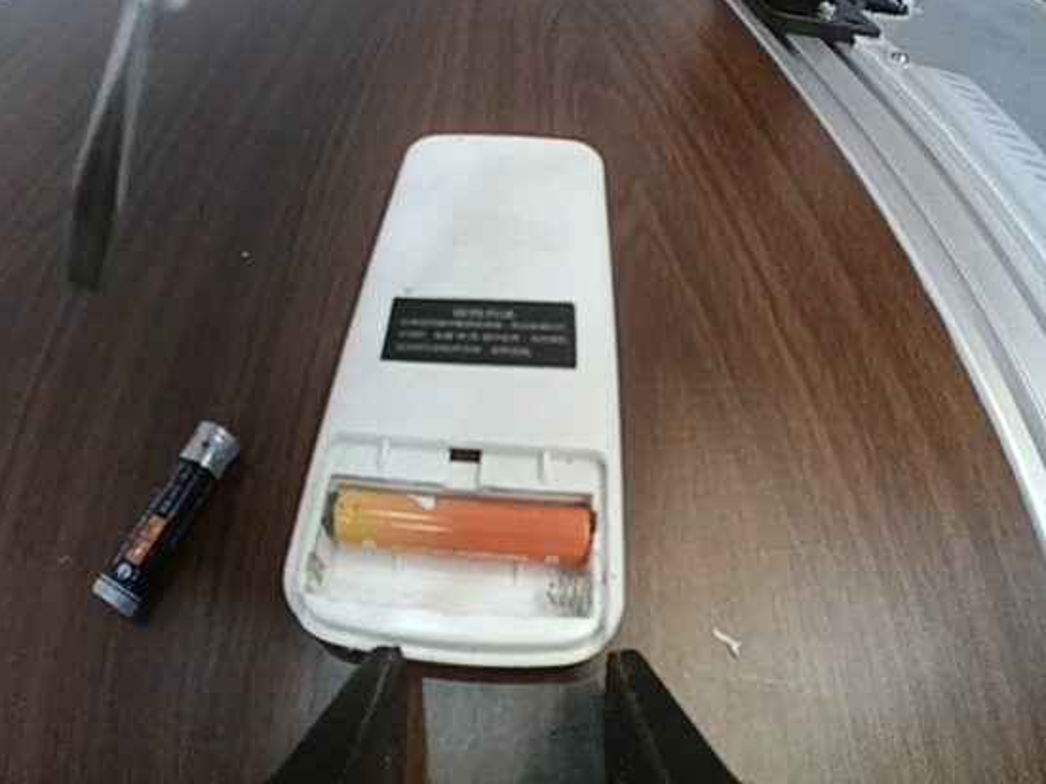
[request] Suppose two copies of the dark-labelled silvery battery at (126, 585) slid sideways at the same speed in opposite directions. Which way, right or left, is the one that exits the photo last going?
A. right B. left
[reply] A. right
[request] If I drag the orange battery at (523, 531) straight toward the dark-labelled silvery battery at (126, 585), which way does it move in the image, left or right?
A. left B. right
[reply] A. left
